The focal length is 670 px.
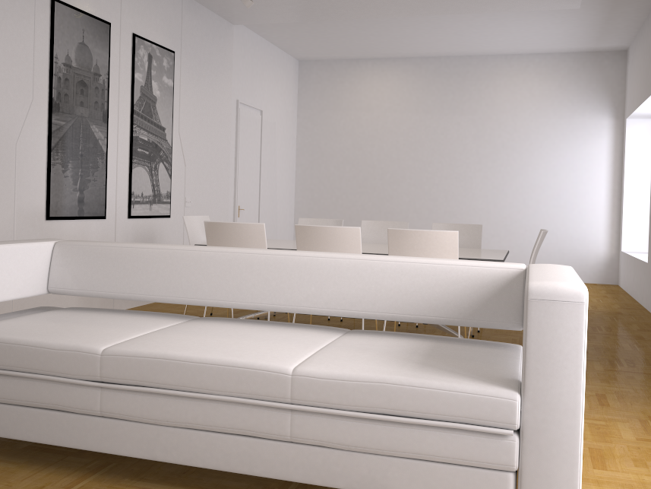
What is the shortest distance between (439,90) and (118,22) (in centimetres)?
588

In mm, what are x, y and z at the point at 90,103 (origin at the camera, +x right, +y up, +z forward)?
(-2042, 1230, 5849)

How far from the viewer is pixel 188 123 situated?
24.8 feet

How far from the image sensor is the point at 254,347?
2562 mm

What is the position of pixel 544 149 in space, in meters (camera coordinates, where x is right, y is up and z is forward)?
(3.37, 1.46, 10.27)

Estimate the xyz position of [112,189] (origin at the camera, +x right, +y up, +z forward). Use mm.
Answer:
(-1970, 508, 6260)

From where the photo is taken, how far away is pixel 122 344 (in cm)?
259

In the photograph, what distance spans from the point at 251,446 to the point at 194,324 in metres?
0.79

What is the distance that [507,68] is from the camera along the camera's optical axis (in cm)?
1036

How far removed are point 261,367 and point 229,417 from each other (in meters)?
0.22

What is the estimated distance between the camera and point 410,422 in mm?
2183

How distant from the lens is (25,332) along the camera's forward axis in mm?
2741

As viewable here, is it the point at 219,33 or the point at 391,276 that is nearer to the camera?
the point at 391,276

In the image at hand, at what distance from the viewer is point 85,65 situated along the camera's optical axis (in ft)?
18.9

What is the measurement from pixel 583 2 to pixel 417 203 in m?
4.16

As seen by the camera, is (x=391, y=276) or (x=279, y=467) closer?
(x=279, y=467)

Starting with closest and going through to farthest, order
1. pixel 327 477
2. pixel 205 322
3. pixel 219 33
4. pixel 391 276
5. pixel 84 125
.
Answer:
1. pixel 327 477
2. pixel 391 276
3. pixel 205 322
4. pixel 84 125
5. pixel 219 33

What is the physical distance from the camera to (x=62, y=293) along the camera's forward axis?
3.31 meters

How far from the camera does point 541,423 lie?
2.08 meters

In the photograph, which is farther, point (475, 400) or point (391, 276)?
point (391, 276)

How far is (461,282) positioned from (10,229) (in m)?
3.73

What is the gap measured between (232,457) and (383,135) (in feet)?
29.7

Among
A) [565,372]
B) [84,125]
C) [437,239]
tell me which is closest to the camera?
[565,372]
